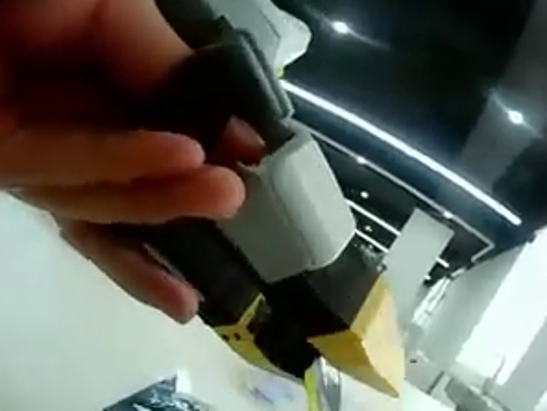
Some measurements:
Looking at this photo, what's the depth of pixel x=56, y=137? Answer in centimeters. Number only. 8.7
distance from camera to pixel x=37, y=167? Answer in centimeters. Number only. 8.7
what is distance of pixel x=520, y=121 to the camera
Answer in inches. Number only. 104.9
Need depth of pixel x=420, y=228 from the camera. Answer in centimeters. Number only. 528.7
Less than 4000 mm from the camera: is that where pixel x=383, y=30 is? Yes
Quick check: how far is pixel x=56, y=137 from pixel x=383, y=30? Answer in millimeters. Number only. 3320
